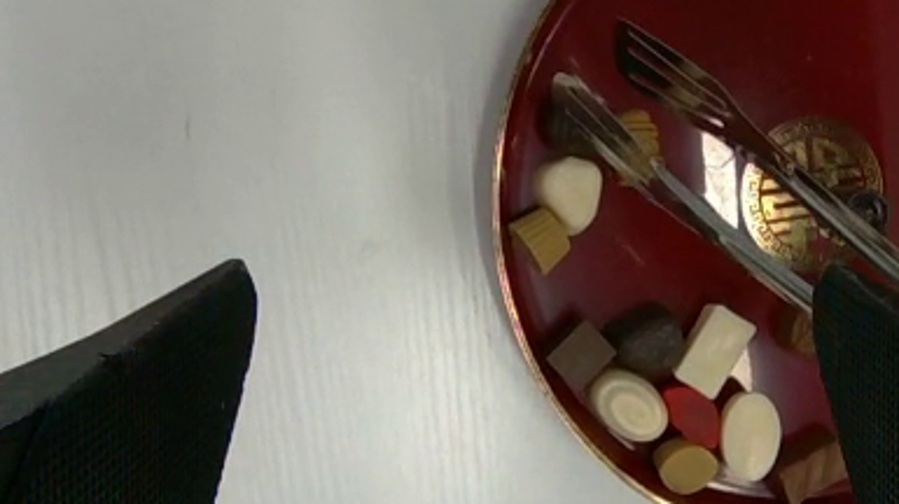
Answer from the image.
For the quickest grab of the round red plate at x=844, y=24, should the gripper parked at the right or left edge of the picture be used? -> Right
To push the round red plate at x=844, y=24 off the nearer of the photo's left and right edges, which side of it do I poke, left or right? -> Left
